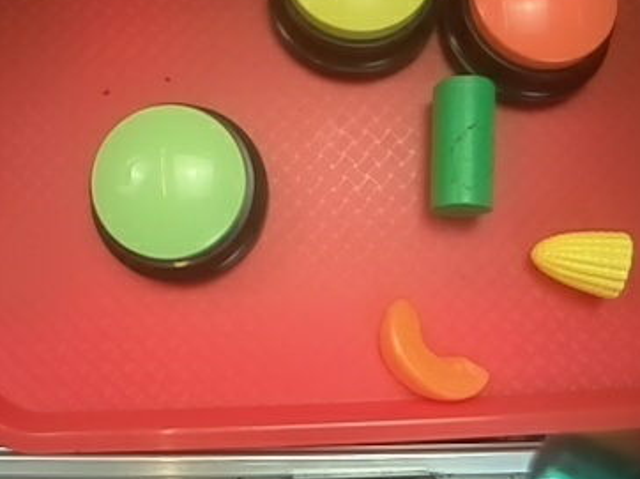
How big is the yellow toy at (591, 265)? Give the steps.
Physical size ≈ 4.4 cm
Endpoints: (533, 265), (632, 265)
Apparent size = 632 - 533 = 99 px
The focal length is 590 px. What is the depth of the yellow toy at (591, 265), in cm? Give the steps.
Depth = focal length * physical size / apparent size = 590 * 4.4 / 99 = 26.2 cm
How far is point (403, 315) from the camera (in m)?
0.29
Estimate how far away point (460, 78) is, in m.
0.27
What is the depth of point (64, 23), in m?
0.30
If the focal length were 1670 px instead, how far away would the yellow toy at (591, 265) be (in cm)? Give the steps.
Depth = focal length * physical size / apparent size = 1670 * 4.4 / 99 = 74.2 cm
